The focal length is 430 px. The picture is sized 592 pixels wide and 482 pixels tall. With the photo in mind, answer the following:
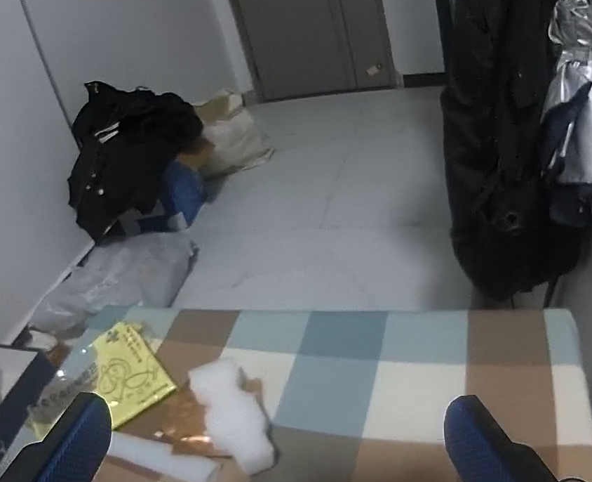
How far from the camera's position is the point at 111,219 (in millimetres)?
1080

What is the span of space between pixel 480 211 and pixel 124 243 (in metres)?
1.009

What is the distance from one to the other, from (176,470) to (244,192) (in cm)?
134.8

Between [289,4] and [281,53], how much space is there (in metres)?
0.301

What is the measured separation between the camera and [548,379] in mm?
244

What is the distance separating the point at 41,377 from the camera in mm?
722

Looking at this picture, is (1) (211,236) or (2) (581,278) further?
(1) (211,236)

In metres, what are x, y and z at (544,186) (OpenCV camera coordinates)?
(0.238, -0.056, 0.364)

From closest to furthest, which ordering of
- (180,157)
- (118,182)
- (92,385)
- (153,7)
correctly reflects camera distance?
(92,385)
(118,182)
(180,157)
(153,7)

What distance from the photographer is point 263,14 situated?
223.6 centimetres

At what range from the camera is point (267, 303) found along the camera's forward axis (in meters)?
1.023

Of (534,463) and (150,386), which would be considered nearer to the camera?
(534,463)

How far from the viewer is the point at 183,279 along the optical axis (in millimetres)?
1164

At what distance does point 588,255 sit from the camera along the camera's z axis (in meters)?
0.415

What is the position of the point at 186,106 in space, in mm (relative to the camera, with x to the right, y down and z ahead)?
(-347, -435, 1311)

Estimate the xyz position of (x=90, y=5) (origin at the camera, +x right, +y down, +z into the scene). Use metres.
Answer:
(-0.737, -0.881, 1.287)

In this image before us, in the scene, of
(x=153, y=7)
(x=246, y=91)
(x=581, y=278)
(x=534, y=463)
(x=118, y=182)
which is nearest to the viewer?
(x=534, y=463)

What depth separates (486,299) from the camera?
2.821 ft

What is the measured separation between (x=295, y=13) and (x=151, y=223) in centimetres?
151.8

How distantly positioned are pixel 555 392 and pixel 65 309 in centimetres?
105.4

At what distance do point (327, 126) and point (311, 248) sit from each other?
956mm

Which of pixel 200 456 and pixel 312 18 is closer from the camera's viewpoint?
pixel 200 456

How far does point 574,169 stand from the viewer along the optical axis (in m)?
0.308
